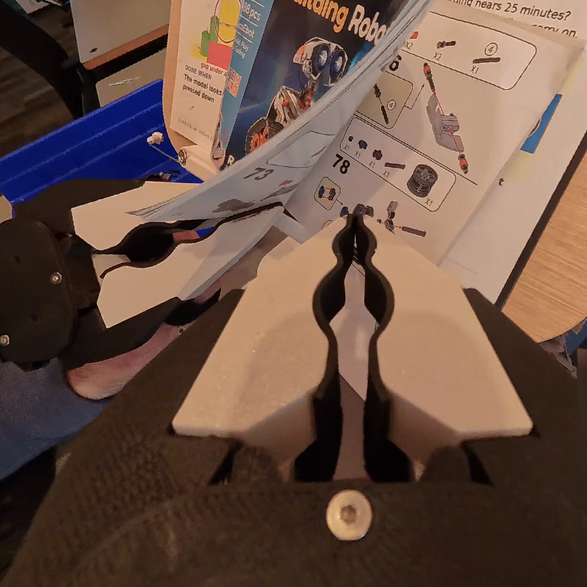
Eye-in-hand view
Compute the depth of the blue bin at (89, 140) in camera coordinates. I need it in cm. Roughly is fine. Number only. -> 54
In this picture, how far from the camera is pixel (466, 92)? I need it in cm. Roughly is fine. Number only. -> 15
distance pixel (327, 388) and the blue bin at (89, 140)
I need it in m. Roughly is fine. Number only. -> 0.58
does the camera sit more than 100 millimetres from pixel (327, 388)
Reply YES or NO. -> NO
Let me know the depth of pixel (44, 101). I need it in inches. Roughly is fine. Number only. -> 136
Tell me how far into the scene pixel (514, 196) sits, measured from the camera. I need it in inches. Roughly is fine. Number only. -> 6
